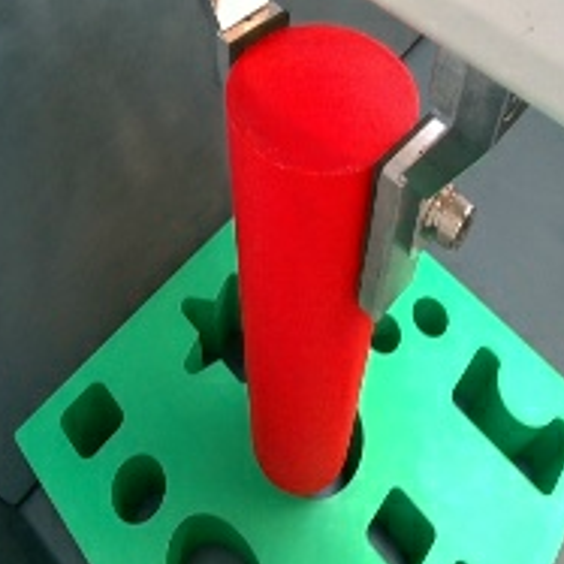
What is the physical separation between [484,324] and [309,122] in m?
0.204

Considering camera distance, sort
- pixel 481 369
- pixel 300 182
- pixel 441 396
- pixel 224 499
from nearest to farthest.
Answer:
pixel 300 182
pixel 224 499
pixel 441 396
pixel 481 369

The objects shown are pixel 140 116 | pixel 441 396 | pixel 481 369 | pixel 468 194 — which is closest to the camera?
pixel 441 396

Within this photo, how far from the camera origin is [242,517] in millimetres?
229

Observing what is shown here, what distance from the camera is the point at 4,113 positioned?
0.264 m

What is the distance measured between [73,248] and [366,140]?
22.3cm

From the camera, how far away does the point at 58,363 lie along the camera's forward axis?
0.284 m

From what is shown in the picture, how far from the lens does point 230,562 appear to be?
26.5cm

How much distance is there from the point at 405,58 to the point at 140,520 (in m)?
0.398

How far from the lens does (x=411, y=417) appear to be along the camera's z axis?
0.841ft

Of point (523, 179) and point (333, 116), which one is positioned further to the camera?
point (523, 179)

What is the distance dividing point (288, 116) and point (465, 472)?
7.37 inches

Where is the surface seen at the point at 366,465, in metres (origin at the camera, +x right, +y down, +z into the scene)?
(0.044, 0.072, 0.243)

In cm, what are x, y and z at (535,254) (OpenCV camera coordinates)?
(20.2, -1.6, 37.5)

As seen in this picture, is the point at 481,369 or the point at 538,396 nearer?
the point at 538,396

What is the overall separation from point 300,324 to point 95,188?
195 mm

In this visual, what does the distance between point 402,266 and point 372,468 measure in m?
0.137

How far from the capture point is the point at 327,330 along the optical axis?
15.3cm

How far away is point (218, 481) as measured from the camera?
23.7cm

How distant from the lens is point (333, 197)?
0.400ft

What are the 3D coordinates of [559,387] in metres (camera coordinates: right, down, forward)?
(0.160, 0.046, 0.268)

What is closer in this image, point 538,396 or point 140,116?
point 538,396

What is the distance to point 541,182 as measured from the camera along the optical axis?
0.411m
